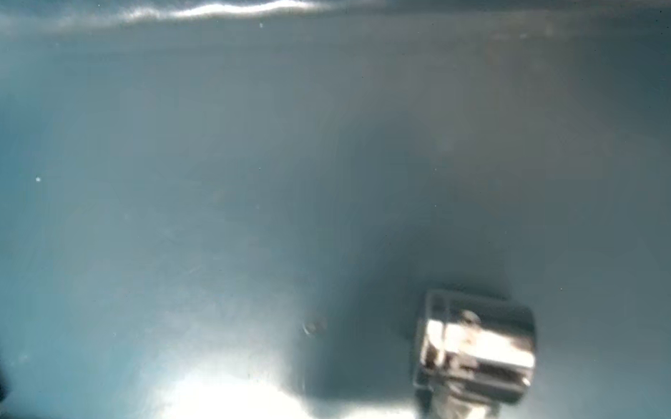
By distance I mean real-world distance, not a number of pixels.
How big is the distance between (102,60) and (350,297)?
0.075 meters

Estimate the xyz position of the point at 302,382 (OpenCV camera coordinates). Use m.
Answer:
(-0.008, 0.040, 0.114)

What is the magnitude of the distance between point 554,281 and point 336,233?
0.048 metres

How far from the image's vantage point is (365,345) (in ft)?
0.367

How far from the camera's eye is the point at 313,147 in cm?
10.8

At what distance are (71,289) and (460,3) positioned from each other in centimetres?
10.8

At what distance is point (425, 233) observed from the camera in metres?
0.108

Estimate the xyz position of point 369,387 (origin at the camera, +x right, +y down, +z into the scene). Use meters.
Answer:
(0.008, 0.041, 0.113)

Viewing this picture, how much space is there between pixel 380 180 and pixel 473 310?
0.032m

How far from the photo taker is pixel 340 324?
0.367 feet

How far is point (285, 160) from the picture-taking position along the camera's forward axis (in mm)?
109

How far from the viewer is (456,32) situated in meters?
0.104

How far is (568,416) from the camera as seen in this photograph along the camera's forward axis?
0.359 ft

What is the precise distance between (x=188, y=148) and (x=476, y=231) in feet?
0.218

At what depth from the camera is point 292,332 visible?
0.113 metres

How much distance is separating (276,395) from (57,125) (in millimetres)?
81

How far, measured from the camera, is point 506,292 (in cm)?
10.8

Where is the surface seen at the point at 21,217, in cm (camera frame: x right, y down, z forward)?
(-7.9, 0.2, 11.7)
